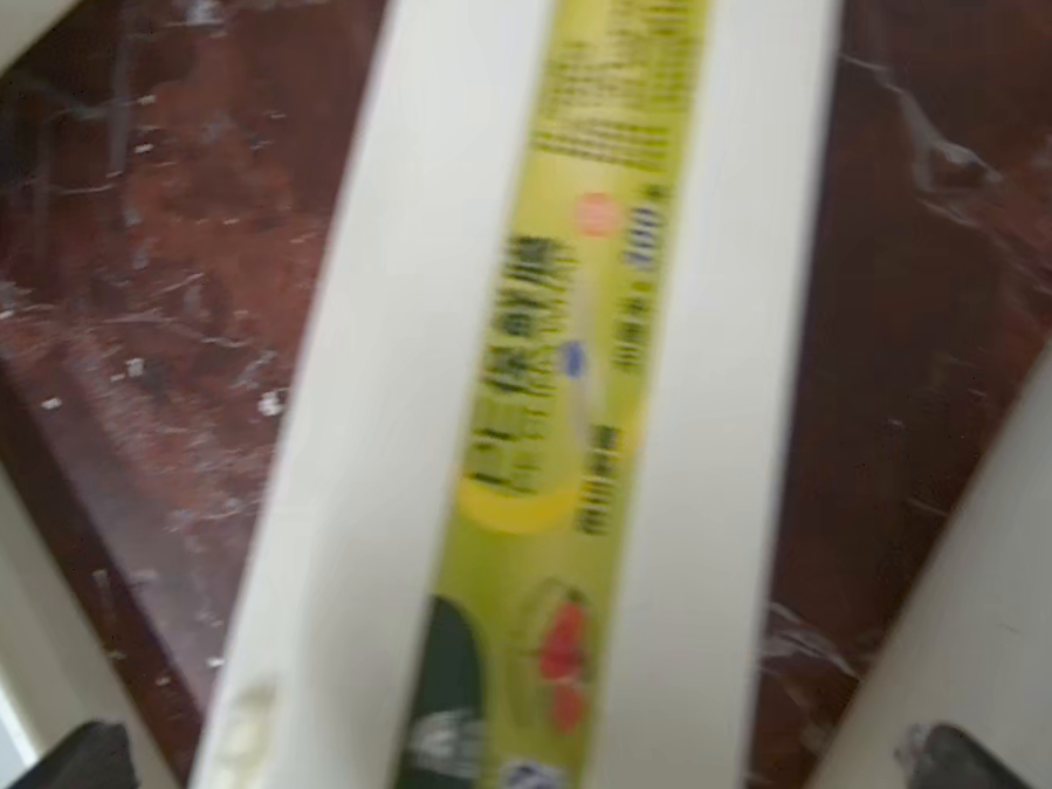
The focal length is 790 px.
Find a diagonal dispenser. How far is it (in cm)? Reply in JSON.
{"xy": [582, 280], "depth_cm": 14.1}
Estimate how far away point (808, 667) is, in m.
0.209
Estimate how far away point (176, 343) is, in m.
0.234
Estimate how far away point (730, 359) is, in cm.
13.7
